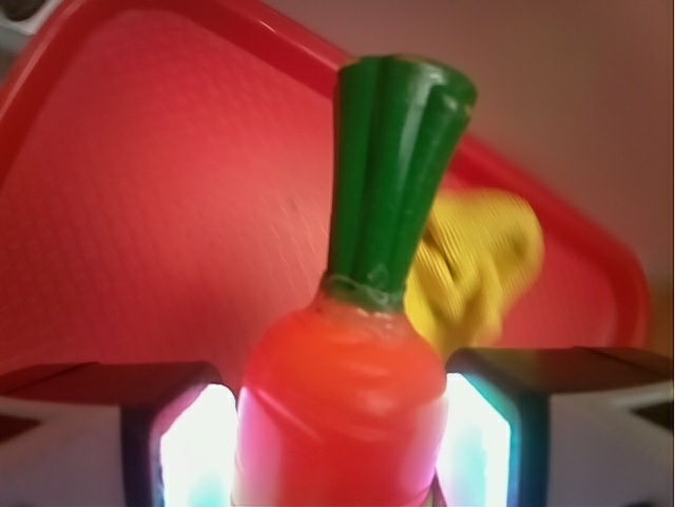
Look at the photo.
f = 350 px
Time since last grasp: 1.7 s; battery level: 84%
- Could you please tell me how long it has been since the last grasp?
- 1.7 seconds
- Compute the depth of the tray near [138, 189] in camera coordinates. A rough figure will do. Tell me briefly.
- 169 millimetres or so.
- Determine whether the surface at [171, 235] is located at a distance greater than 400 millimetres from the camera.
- No.
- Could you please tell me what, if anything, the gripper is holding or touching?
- The gripper appears to be holding a toy carrot by its orange-red body.
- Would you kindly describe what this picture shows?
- A close-up view shows an orange-red toy vegetable with a green top between two gripper fingers, above a red tray with a crumpled yellow cloth in it.
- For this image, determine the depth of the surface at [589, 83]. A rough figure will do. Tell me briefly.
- Approximately 221 millimetres.
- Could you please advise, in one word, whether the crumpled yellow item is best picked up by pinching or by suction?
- Pinching
